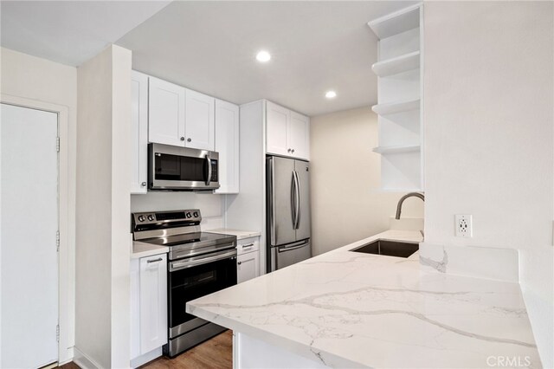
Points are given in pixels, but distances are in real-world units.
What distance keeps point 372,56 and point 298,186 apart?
1801mm

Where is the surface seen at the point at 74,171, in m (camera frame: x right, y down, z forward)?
(-1.59, -0.11, 2.41)

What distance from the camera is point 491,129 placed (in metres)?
1.44

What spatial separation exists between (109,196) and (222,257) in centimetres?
116

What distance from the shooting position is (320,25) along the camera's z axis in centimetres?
187

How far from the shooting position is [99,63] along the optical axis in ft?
7.21

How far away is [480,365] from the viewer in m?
0.72

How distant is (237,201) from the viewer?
11.7 feet

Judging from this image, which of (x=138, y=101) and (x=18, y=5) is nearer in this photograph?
(x=18, y=5)

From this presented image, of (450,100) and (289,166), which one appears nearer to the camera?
(450,100)

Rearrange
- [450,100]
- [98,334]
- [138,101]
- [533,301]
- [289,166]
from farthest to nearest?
[289,166] → [138,101] → [98,334] → [450,100] → [533,301]

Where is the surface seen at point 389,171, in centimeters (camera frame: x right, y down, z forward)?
(70, -8, 191)

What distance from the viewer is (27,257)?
2.18 meters

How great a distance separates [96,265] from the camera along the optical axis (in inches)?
85.3

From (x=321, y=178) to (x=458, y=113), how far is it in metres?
2.59

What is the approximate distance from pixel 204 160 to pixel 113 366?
1.81 meters

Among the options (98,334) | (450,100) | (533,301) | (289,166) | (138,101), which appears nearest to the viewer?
(533,301)

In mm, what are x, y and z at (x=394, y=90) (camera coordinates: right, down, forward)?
(725, -580, 1895)

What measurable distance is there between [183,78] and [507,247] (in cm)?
260

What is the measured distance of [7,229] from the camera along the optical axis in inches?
82.7

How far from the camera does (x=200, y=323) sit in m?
2.61

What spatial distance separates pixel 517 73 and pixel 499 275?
918mm
